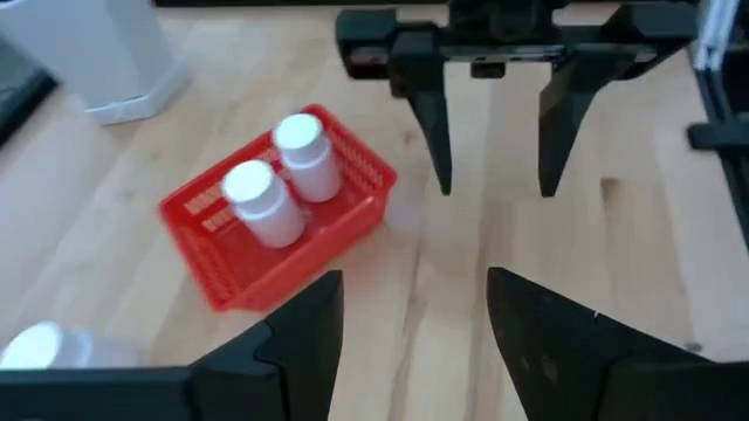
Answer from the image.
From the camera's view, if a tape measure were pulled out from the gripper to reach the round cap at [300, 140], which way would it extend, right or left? left
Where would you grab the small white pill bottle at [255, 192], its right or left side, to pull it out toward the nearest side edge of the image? left
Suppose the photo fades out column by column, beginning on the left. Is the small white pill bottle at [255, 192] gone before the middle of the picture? yes
